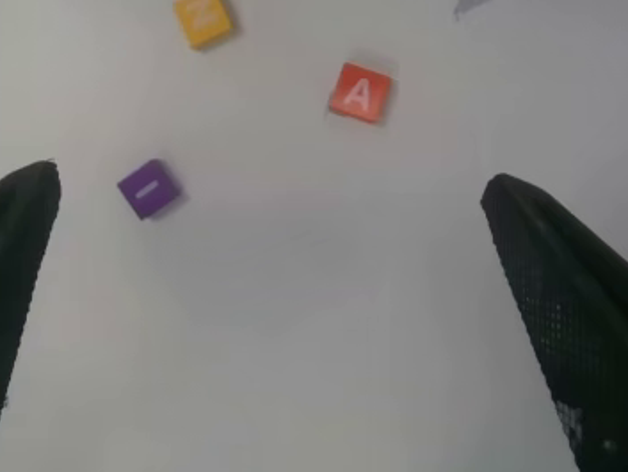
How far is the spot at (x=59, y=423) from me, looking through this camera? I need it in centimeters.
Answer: 40.8
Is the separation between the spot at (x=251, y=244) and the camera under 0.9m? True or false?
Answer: true
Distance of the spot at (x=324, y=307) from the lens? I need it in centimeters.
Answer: 39.7
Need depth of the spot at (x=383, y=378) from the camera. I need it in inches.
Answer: 16.0
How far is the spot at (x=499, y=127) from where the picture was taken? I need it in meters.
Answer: 0.379
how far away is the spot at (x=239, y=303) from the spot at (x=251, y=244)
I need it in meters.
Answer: 0.042
